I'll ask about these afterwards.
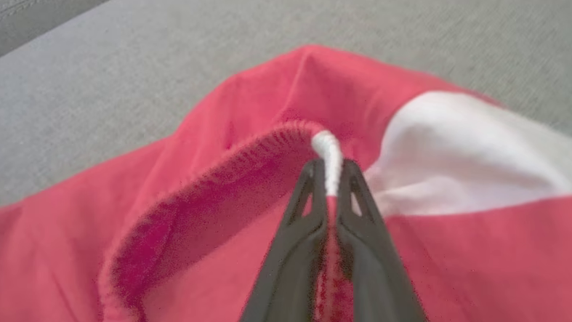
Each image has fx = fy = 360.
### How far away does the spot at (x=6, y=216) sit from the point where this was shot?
around 128 mm

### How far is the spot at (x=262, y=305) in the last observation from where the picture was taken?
around 64 mm

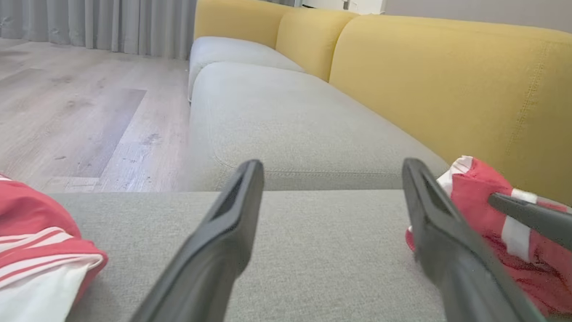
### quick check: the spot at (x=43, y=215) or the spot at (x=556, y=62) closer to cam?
the spot at (x=43, y=215)

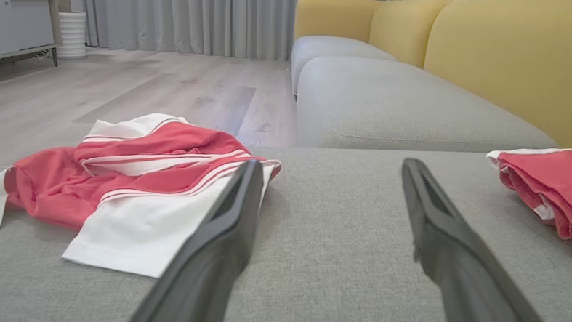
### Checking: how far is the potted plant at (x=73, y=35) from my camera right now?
around 2913 mm

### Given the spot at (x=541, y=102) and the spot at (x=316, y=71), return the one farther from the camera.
the spot at (x=316, y=71)

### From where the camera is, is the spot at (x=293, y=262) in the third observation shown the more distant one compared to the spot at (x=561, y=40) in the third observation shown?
no

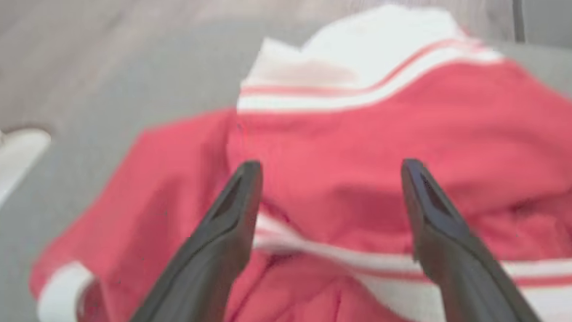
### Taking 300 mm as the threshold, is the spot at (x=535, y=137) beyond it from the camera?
no

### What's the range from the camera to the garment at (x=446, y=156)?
around 143 mm

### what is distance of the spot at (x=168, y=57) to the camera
around 282 mm

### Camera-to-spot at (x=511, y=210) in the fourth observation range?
around 130 mm

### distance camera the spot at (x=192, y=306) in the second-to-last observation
around 65 mm

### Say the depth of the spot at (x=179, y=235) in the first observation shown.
around 124 mm

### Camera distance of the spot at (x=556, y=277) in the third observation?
around 263 mm

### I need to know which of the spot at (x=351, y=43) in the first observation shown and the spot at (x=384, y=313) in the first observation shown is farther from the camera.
the spot at (x=351, y=43) in the first observation shown

